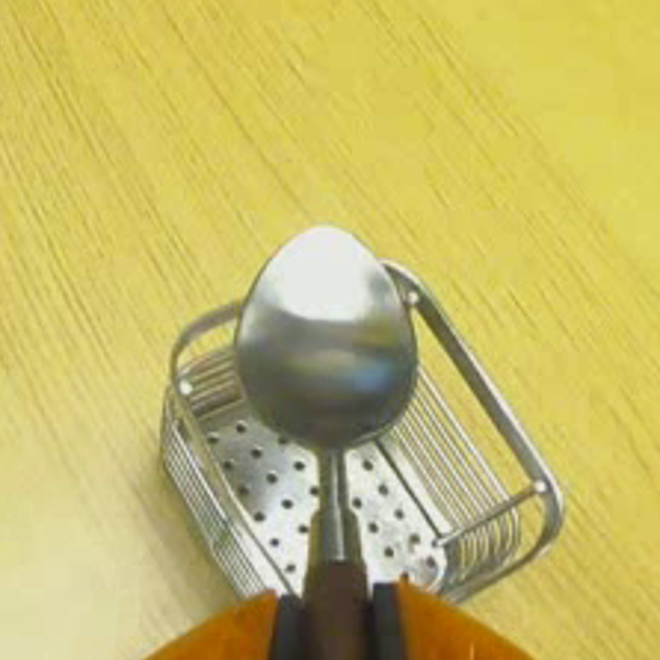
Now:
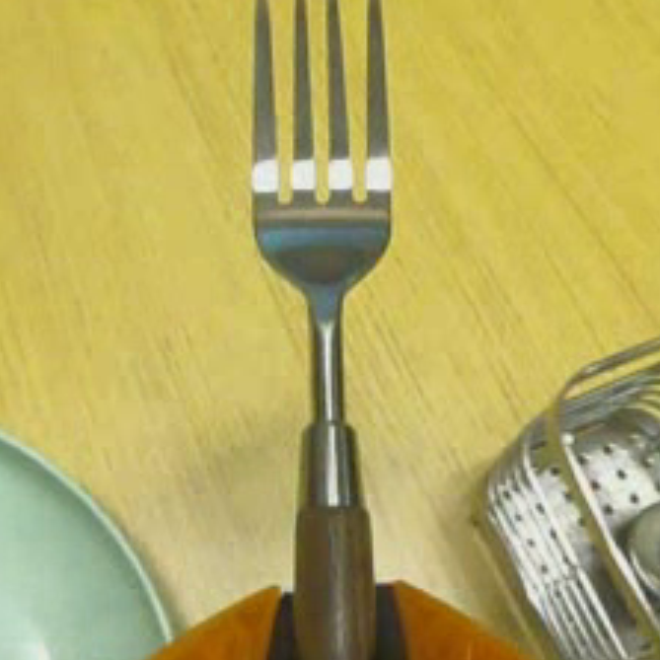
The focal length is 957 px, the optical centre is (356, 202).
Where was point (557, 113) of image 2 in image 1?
[252, 77]
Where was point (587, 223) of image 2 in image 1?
[277, 183]
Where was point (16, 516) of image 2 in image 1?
out of view
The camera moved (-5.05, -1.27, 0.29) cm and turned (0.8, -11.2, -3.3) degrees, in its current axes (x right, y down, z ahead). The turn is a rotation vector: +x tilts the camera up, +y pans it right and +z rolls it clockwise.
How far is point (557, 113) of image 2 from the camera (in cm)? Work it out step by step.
Match in image 1: (252, 77)
Lens distortion: too large to triangulate
Depth ≈ 42.1 cm
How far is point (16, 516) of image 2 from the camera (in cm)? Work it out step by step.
Match in image 1: out of view, so can't triangulate
Depth ≈ 26.8 cm
